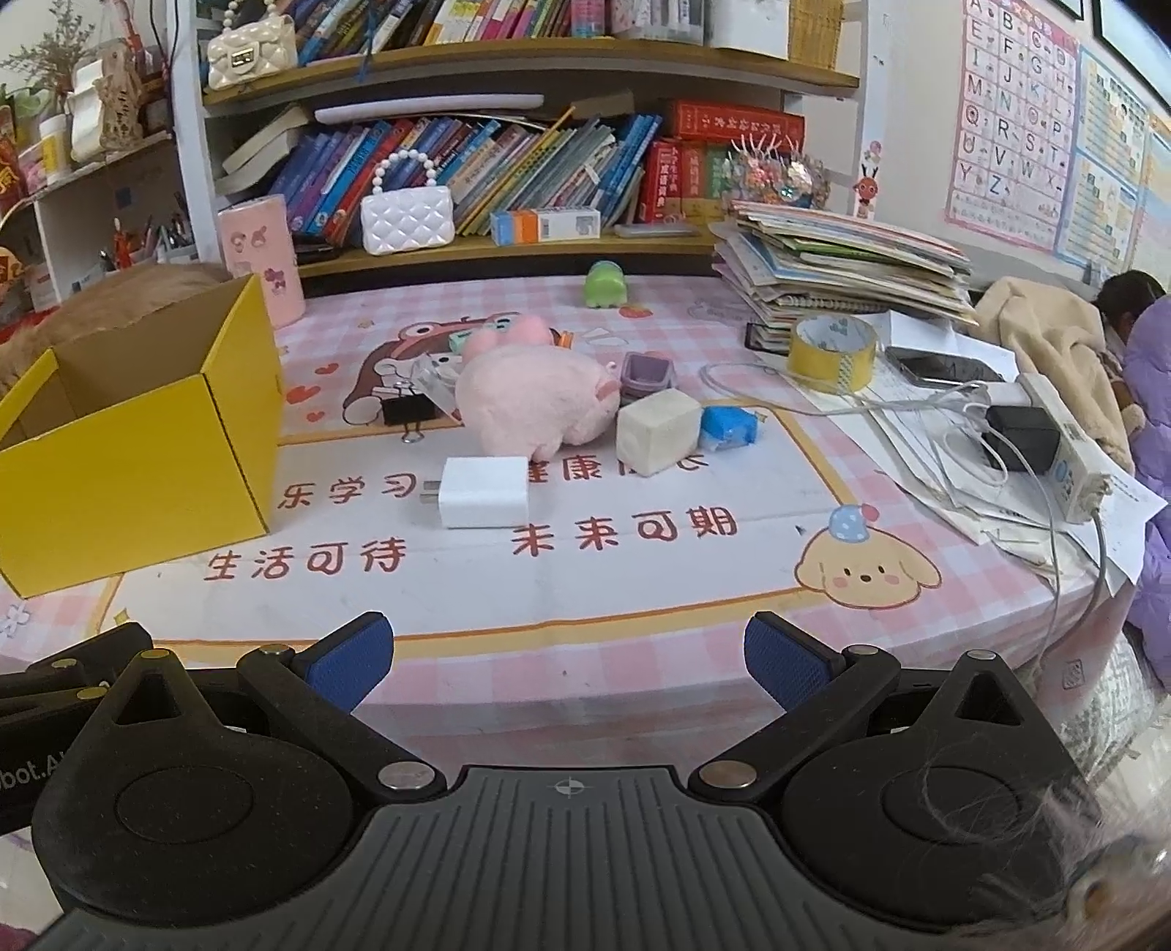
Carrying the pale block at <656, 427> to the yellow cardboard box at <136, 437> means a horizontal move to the left in the frame.
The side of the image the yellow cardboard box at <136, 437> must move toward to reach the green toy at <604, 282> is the right.
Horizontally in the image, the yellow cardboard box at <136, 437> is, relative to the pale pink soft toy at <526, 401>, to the left.
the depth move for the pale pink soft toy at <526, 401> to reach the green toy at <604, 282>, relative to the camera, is farther
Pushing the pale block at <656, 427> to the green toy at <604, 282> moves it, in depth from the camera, farther
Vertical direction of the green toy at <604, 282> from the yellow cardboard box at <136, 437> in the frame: up
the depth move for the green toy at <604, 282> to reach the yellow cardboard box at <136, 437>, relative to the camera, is closer
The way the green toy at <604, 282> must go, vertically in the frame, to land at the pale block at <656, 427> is down.
